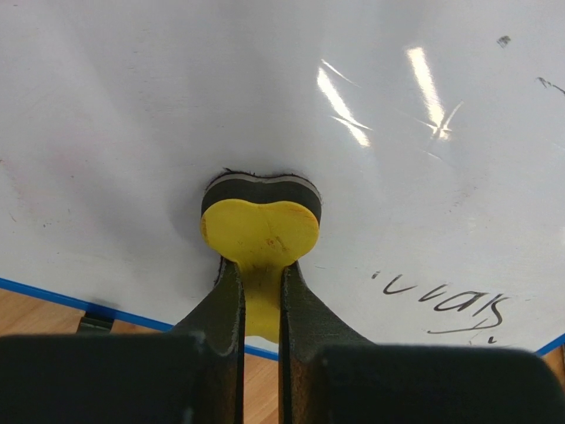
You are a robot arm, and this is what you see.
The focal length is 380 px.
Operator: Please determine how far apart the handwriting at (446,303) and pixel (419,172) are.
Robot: 7.5 cm
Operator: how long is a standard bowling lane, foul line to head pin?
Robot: 60 feet, about 18.3 m
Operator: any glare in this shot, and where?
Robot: yes, bright streaks near the upper right
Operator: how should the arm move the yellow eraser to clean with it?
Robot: Keep a firm grip and slide it with light, even pressure, dark pad flat against the surface.
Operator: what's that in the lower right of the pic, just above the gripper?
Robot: black handwriting
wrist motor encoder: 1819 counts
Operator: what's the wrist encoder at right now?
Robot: 1819 counts
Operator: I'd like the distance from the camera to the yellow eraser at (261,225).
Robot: 11.8 cm
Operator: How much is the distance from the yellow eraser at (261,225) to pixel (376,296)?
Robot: 7.9 cm
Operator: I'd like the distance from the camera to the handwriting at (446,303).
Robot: 17.7 cm
